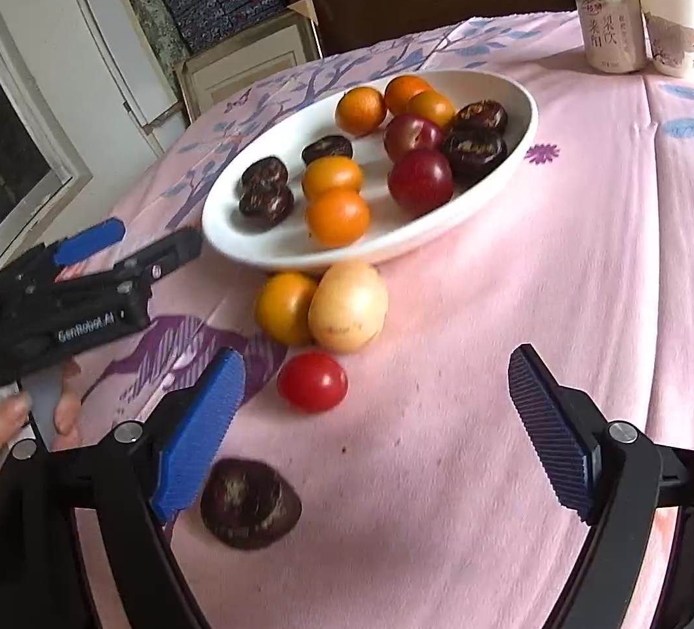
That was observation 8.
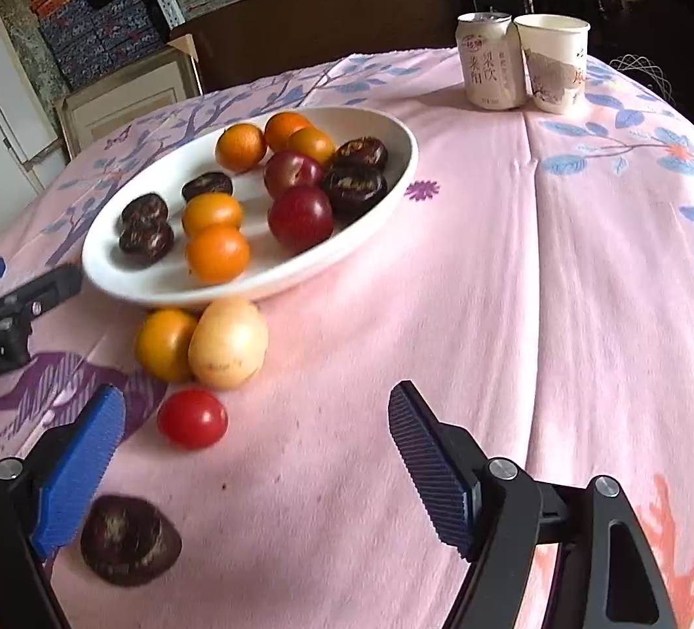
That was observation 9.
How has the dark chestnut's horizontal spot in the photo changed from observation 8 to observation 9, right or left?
left
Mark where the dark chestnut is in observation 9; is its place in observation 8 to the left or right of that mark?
right
